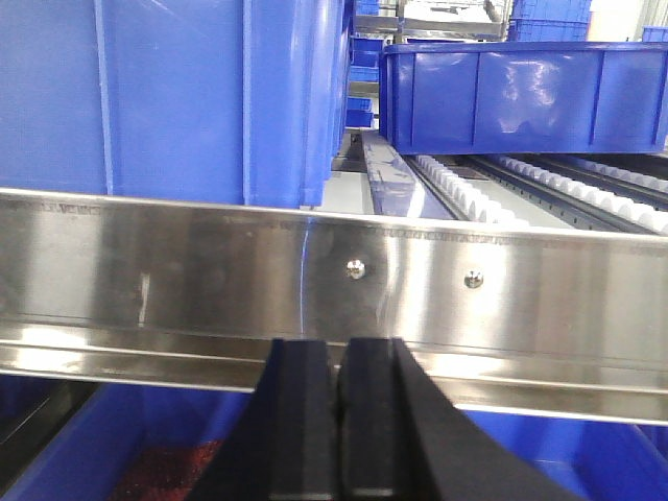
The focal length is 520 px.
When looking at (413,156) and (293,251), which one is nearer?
(293,251)

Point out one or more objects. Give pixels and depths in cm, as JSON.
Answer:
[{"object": "steel shelf rail", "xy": [335, 282], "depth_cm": 24.8}]

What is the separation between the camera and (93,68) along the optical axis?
232 millimetres

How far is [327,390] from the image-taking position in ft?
0.30

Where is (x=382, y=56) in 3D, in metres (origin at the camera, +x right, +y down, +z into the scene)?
(0.083, -0.298, 0.873)

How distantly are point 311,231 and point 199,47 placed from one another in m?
0.10

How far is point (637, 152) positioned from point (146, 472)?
878mm

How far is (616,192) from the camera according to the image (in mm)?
732

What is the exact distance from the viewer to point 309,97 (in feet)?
0.81

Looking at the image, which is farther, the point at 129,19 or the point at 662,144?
the point at 662,144

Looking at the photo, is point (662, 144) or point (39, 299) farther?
point (662, 144)

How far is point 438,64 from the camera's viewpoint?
0.78 m

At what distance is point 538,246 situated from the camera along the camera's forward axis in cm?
23.9

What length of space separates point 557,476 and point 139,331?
2.681 ft

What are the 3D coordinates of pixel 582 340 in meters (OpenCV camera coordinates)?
(0.121, 0.052, 0.252)

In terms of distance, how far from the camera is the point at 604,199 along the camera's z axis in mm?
510

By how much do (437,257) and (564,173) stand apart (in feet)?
2.22

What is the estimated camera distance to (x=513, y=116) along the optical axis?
794 mm
